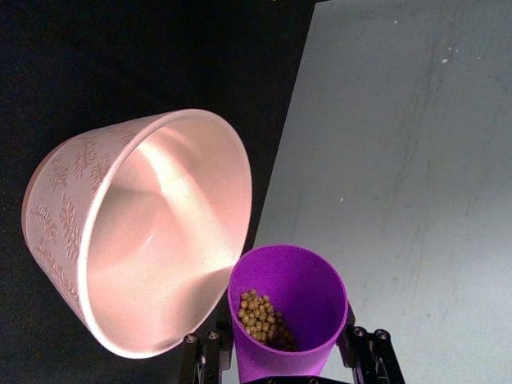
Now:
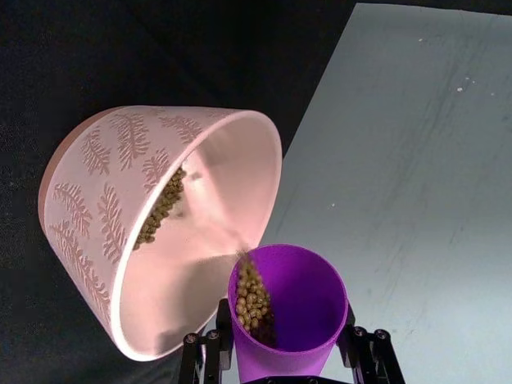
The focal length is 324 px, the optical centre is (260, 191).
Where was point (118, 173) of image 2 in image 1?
[73, 183]
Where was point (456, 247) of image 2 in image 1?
[474, 218]
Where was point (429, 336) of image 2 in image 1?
[466, 315]
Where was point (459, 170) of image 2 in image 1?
[461, 140]
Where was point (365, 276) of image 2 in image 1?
[387, 264]
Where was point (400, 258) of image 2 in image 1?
[418, 240]
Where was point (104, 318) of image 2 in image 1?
[81, 316]
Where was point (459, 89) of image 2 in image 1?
[444, 61]
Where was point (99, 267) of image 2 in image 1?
[66, 269]
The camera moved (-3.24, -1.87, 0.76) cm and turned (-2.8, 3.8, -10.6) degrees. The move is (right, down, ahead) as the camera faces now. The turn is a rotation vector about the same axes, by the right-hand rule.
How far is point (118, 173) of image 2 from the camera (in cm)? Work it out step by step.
Match in image 1: (73, 183)
Lens distortion: small
With the camera's turn undone = (73, 183) rotated by (2.8, -3.8, 10.6) degrees = (49, 129)
Shift in x = 49 - 118 = -69 px
Pixels from centre = 49 - 260 = -211 px
Depth = (focal length * move right - pixels from centre * move ahead) / shift = (324 * (-3.24) - (-211) * 0.76) / (-69) = (-1049.76 - (-160.36)) / (-69) = -889.4 / (-69) = 12.9 cm
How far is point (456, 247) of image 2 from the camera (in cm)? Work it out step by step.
Match in image 1: (474, 218)
Lens distortion: small
With the camera's turn undone = (474, 218) rotated by (2.8, -3.8, 10.6) degrees = (437, 237)
Shift in x = 437 - 456 = -19 px
Pixels from centre = 437 - 260 = 177 px
Depth = (focal length * move right - pixels from centre * move ahead) / shift = (324 * (-3.24) - 177 * 0.76) / (-19) = (-1049.76 - 134.52) / (-19) = -1184.28 / (-19) = 62.3 cm
